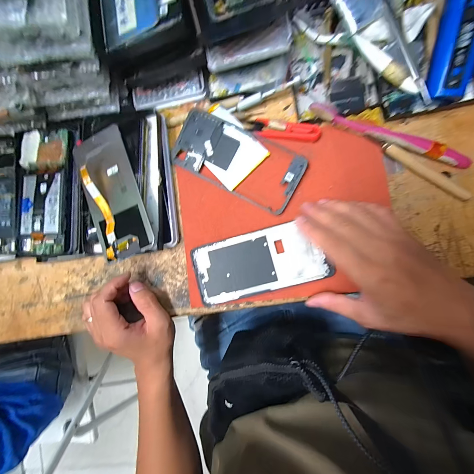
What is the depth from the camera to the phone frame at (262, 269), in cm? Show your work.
Opposite edges: (197, 283), (322, 252)
Actual size parallel to the image plane ≈ 15.8 cm
Size in the image = √((322 - 197)² + (283 - 252)²) = 129 px
Focal length ≈ 230 px
Distance = focal length × actual size / size in the image = 230 × 15.8 / 129 = 28.2 cm
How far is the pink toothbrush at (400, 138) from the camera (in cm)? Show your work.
Opposite edges: (309, 106), (471, 164)
Actual size parallel to the image plane ≈ 19.6 cm
Size in the image = √((471 - 309)² + (164 - 106)²) = 172 px
Distance = focal length × actual size / size in the image = 230 × 19.6 / 172 = 26.2 cm
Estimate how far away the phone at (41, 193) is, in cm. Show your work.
Opposite edges: (46, 130), (43, 258)
Actual size parallel to the image plane ≈ 16.4 cm
Size in the image = √((46 - 43)² + (258 - 130)²) = 128 px
Distance = focal length × actual size / size in the image = 230 × 16.4 / 128 = 29.5 cm
